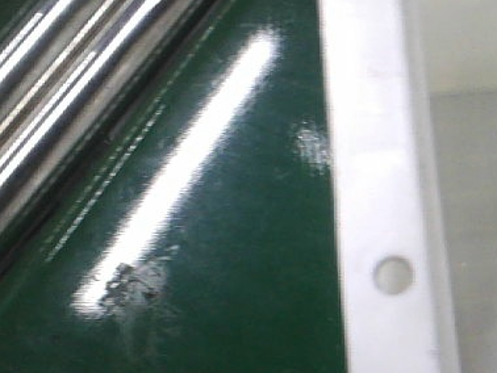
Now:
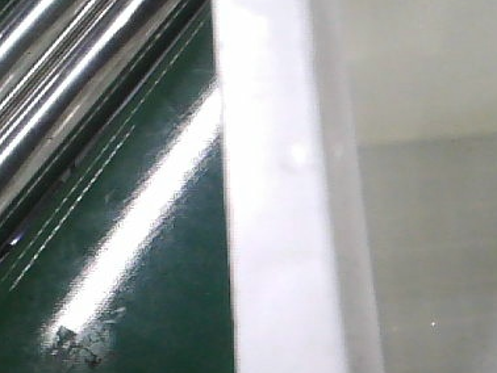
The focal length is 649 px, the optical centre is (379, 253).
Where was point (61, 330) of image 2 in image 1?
[120, 265]
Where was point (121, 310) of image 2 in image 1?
[175, 248]
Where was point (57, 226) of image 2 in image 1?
[113, 173]
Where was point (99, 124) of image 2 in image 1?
[152, 74]
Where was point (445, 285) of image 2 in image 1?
[475, 230]
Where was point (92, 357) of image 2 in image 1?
[149, 290]
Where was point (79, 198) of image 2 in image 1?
[133, 147]
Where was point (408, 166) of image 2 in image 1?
[442, 117]
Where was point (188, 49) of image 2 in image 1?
[235, 4]
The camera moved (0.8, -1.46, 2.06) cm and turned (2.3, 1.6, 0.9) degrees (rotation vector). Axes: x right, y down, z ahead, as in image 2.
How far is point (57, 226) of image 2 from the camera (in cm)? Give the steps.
In image 1: (113, 173)
Lens distortion: small
Corrected for the turn = (113, 173) rotated by (-2.3, -1.6, -0.9) degrees = (92, 203)
Disparity in x = 92 - 57 = 35 px
Pixels from centre = 92 - 379 = -287 px
Depth = (focal length * move right - pixels from centre * move ahead) / disparity = (649 * 0.8 - (-287) * 2.06) / 35 = (519.2 - (-591.22)) / 35 = 1110.42 / 35 = 31.7 cm
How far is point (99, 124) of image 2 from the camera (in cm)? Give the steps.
In image 1: (152, 74)
Lens distortion: small
Corrected for the turn = (152, 74) rotated by (-2.3, -1.6, -0.9) degrees = (131, 104)
Disparity in x = 131 - 99 = 32 px
Pixels from centre = 131 - 379 = -248 px
Depth = (focal length * move right - pixels from centre * move ahead) / disparity = (649 * 0.8 - (-248) * 2.06) / 32 = (519.2 - (-510.88)) / 32 = 1030.08 / 32 = 32.2 cm
